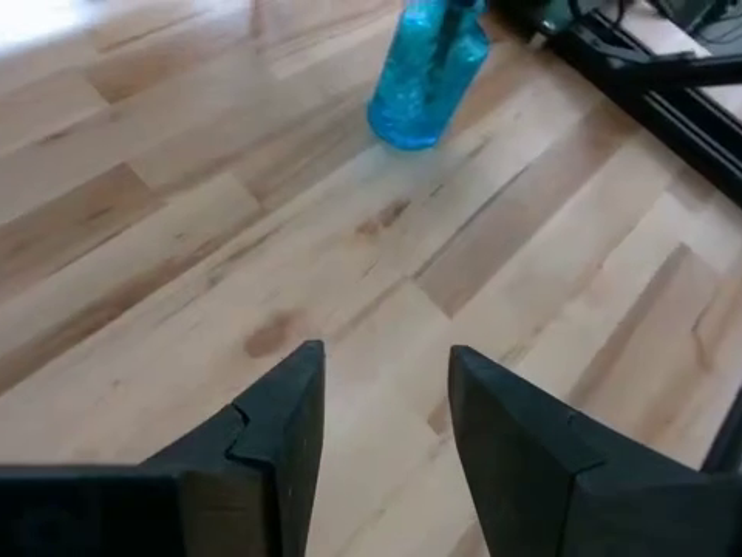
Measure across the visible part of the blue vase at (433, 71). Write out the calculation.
Actual span ≈ 6.0 cm
Endpoints: (387, 55), (469, 84)
Apparent span = √((469 - 387)² + (84 - 55)²) = 87 px
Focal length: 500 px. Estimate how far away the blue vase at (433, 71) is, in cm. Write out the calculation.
Distance from the camera = focal length · actual span / apparent span = 500 · 6.0 / 87 = 34.5 cm
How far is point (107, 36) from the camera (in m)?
0.37
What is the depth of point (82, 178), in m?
0.31
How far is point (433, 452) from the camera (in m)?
0.29
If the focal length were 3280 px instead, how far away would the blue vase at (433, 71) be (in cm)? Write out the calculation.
Distance from the camera = focal length · actual span / apparent span = 3280 · 6.0 / 87 = 226.2 cm
